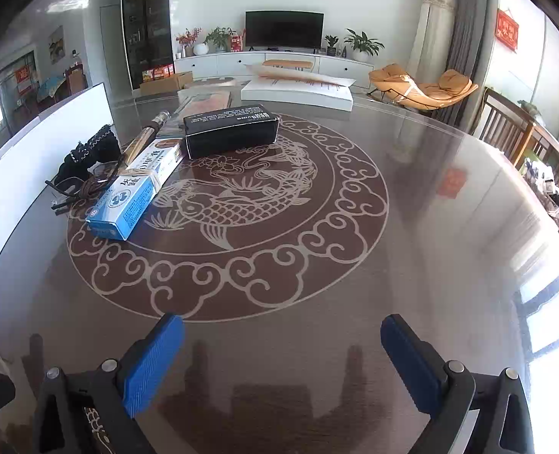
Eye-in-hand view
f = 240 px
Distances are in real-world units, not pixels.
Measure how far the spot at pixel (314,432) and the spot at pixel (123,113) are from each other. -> It's about 62.9 centimeters.
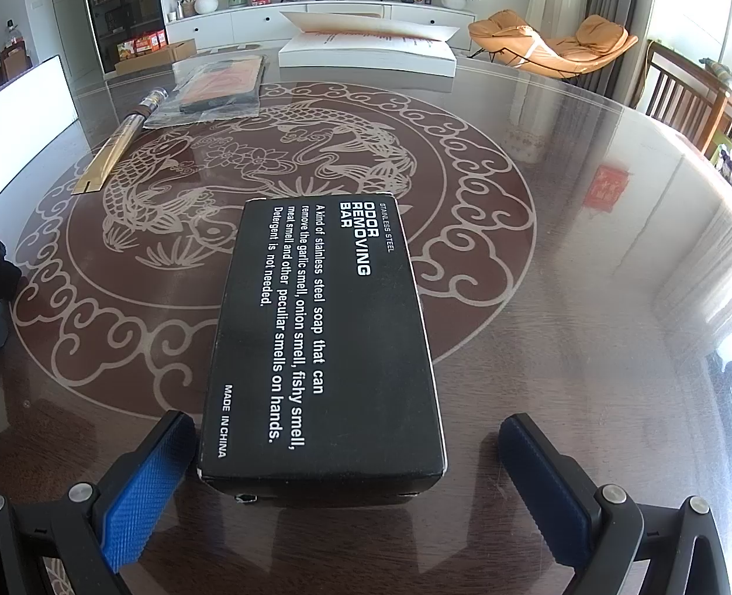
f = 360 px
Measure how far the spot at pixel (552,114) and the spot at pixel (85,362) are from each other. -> It's about 44.2 centimeters.
